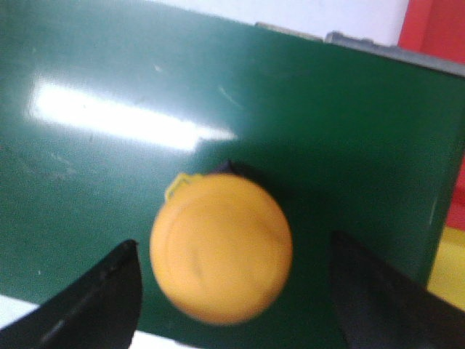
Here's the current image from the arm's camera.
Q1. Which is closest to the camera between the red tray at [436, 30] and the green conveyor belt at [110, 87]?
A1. I'd say the green conveyor belt.

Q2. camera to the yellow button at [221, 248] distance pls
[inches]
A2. Approximately 3.7 inches.

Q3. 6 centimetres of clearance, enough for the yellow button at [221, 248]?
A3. Yes

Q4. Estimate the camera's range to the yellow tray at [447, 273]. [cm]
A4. 23.4 centimetres, roughly.

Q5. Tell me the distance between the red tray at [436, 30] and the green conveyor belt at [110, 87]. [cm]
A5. That's roughly 20.2 centimetres.

